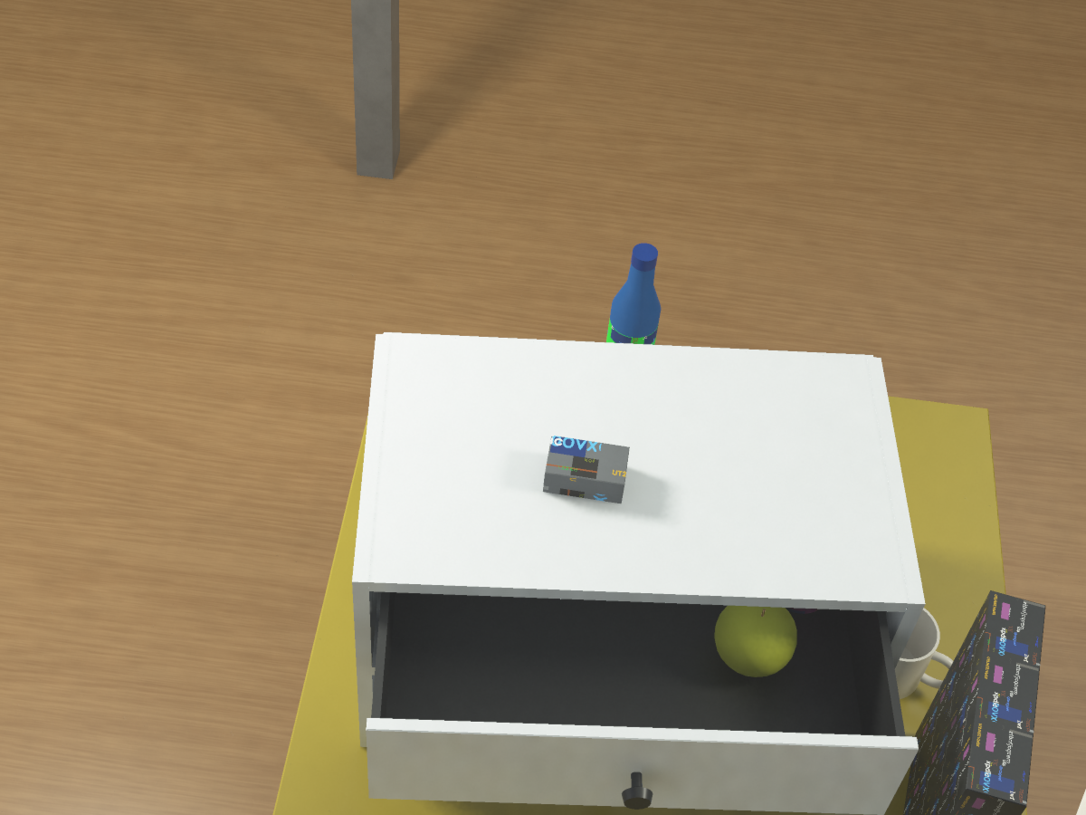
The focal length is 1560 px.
Estimate the distance between the camera and the box at (x=982, y=718). I need it in metres. Digits only.

1.40

Estimate the distance between the camera and the surface at (x=650, y=316). I need it in metres. Digits only.

1.88

Estimate the distance between the camera and the surface at (x=404, y=777). I need it in metres. Digits only.

1.40

Estimate the distance between the camera and the surface at (x=1081, y=580). I need it in metres. Digits only.

2.62

Estimate the distance between the camera and the surface at (x=797, y=528). I need it in metres. Digits only.

1.48

Estimate the distance between the camera and the surface at (x=921, y=738). I need it in metres. Digits only.

1.65

So is the surface at (x=923, y=767) further from the camera than 2 m, would you say? (Y/N)

N

need distance the surface at (x=797, y=528) to the box at (x=982, y=718)
I need it in metres. Digits only.

0.24

